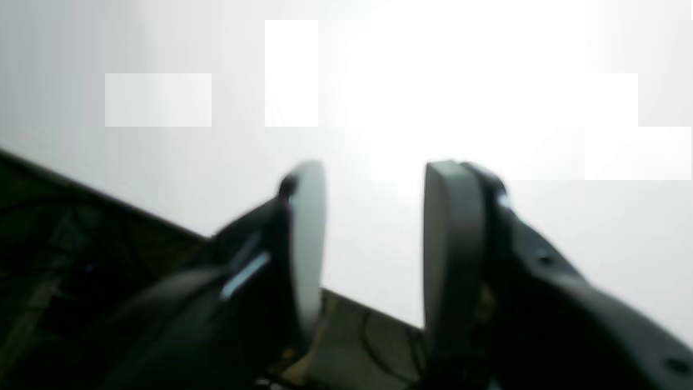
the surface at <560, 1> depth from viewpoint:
28.3 centimetres
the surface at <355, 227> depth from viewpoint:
22.8 centimetres
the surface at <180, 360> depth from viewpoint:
6.3 centimetres
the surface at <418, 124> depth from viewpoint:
24.9 centimetres
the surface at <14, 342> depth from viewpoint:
80.1 centimetres
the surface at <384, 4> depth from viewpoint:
27.4 centimetres
